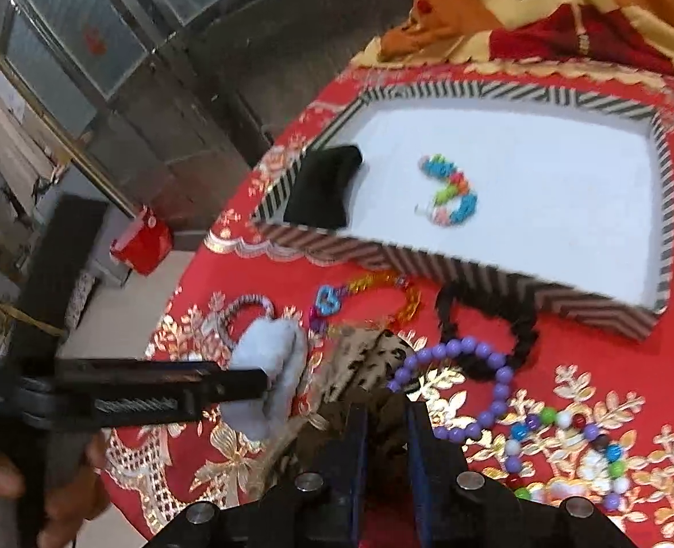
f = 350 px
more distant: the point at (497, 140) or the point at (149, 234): point at (149, 234)
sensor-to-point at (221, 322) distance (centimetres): 30
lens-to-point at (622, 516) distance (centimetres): 10
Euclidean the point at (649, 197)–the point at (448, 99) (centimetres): 23
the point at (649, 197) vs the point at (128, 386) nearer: point at (128, 386)
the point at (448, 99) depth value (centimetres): 34
